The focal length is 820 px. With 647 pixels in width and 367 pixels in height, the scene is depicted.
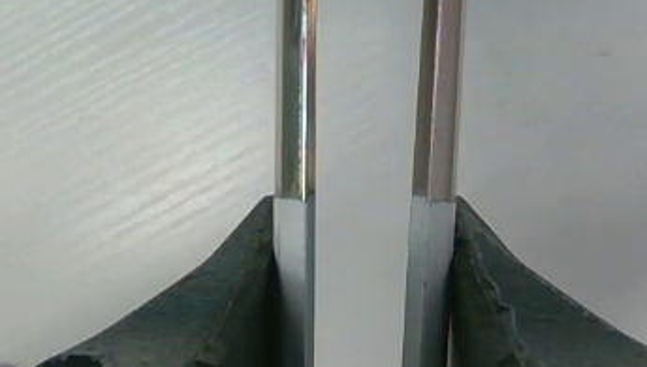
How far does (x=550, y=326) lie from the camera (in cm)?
8.6

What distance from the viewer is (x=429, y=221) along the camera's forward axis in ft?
0.380

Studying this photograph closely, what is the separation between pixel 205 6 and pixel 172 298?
156 mm

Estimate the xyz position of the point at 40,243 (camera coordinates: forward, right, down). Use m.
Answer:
(0.256, -0.086, 0.018)

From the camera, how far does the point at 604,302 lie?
0.254m

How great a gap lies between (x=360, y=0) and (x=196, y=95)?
2.21 inches

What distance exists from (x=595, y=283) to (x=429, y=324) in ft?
0.519

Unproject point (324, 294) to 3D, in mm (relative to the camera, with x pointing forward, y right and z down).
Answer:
(256, 1, 34)

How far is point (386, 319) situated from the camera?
0.845ft

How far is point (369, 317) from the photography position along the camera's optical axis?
0.845ft

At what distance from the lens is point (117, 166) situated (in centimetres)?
25.0

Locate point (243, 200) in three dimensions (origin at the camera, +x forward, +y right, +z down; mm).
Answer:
(251, -24, 5)

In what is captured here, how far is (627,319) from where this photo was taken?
0.255 metres

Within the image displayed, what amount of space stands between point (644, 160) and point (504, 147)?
43mm

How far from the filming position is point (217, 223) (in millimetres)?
253

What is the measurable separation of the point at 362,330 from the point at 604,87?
10.6 cm

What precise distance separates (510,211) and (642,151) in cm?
4.4

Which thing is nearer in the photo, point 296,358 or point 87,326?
point 296,358

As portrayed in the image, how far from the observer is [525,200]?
248 mm
